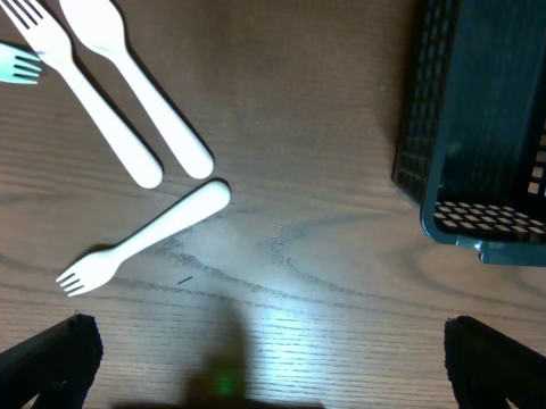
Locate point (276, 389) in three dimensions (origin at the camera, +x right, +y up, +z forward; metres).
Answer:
(0.003, -0.169, 0.336)

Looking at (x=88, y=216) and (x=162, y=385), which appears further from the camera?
(x=162, y=385)

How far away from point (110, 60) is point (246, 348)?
256mm

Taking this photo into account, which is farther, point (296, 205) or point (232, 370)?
point (232, 370)

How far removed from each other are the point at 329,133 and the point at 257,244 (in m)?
0.106

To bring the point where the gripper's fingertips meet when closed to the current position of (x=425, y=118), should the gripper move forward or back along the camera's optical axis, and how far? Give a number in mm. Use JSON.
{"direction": "forward", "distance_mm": 146}

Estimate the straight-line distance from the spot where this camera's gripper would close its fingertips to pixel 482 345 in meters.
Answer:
0.050

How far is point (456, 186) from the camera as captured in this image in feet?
0.986

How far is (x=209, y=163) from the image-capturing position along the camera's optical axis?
0.929 feet

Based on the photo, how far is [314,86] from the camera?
10.98 inches

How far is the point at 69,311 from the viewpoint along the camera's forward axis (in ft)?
1.000

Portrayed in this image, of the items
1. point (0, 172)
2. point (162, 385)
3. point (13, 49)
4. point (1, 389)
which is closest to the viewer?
point (1, 389)

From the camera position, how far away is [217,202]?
0.290 metres

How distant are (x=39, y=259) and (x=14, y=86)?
0.134 metres

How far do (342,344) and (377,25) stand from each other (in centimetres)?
26.5

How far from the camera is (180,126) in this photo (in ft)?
0.904

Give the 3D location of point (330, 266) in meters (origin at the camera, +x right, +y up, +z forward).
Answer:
(0.048, -0.052, 0.313)

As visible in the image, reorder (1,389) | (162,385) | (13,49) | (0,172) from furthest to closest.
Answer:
1. (162,385)
2. (0,172)
3. (13,49)
4. (1,389)

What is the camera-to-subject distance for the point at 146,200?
289 millimetres

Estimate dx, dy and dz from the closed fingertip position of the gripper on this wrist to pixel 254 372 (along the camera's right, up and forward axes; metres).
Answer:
(-0.014, -0.117, 0.235)

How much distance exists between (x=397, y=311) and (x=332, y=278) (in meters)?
0.068

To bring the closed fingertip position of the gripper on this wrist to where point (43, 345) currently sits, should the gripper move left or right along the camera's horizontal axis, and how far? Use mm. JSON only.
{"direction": "left", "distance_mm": 46}

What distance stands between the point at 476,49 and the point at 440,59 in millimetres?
74

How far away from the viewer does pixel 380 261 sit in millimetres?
315

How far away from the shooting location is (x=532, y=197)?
28.7 cm

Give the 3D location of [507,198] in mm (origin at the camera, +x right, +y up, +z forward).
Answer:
(191, 5, 302)

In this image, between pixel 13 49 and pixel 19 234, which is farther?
pixel 19 234
